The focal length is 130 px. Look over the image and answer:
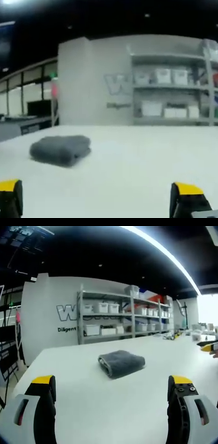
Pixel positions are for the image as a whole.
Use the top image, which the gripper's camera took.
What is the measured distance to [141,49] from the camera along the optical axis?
2702mm

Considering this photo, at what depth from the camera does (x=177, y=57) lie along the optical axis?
2.04 metres

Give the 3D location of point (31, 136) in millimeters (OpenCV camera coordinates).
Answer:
(-512, 177, 748)

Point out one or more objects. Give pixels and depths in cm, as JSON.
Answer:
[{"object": "towel", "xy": [60, 149], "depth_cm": 37.0}]

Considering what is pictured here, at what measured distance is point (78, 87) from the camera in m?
2.87

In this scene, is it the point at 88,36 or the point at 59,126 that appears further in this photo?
the point at 88,36

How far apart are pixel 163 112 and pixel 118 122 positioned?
1010mm

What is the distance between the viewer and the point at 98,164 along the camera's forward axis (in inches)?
15.05

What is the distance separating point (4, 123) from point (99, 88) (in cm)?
218.1

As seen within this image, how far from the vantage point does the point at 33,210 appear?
0.504 feet

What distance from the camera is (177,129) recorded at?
0.91m

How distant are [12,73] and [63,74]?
2736 mm

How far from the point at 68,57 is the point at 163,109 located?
7.795 feet

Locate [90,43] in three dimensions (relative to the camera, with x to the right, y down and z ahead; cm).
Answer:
(-40.8, -162.5, 291.8)

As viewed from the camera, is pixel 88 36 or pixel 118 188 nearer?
pixel 118 188

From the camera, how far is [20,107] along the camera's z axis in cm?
392.0

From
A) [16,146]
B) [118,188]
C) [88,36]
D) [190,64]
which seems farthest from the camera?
[88,36]

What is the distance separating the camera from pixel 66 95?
9.462ft
